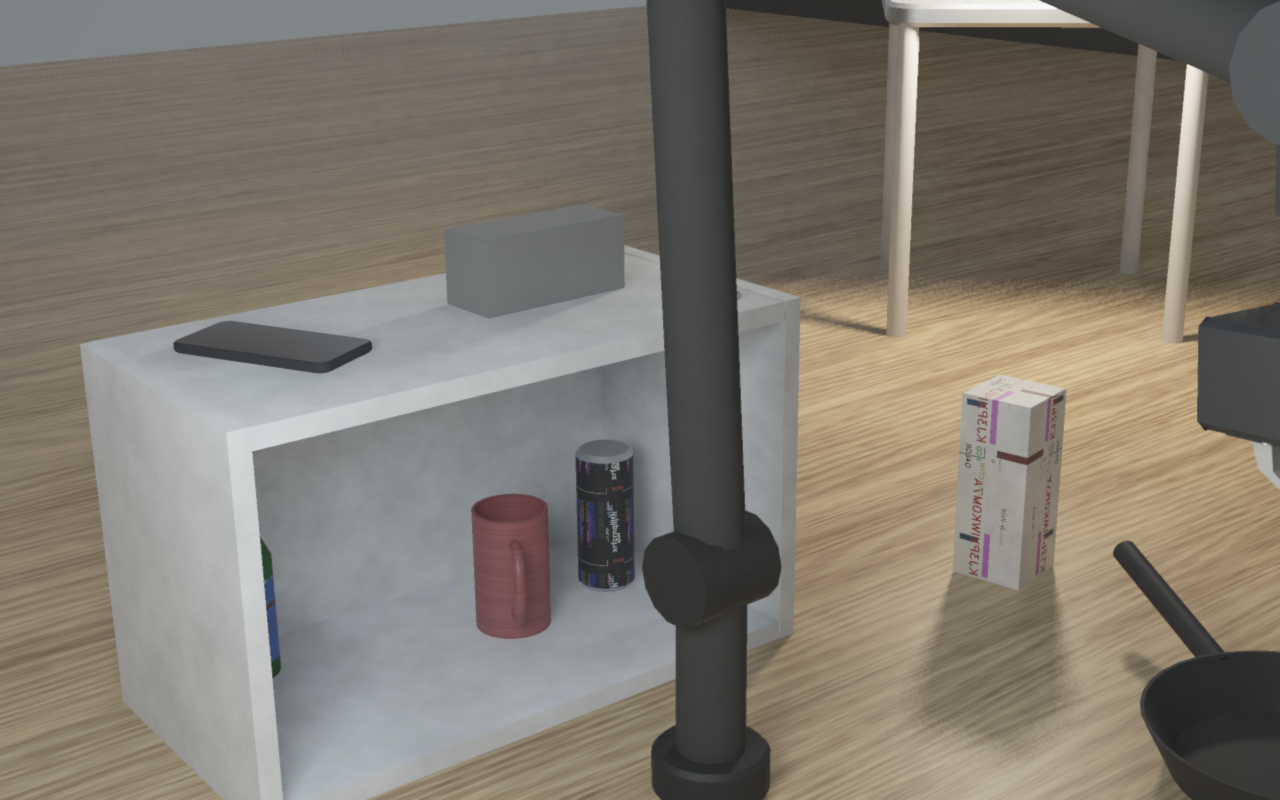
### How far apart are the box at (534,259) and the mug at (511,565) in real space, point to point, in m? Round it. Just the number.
0.3

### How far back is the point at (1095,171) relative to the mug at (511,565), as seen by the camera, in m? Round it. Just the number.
2.0

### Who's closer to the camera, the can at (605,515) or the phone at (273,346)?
phone

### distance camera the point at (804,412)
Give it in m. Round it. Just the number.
2.1

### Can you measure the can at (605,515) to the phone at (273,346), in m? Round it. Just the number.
0.4

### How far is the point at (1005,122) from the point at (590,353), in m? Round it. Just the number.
3.0

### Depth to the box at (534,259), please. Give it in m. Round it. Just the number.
1.4

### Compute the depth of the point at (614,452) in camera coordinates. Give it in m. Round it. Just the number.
1.6

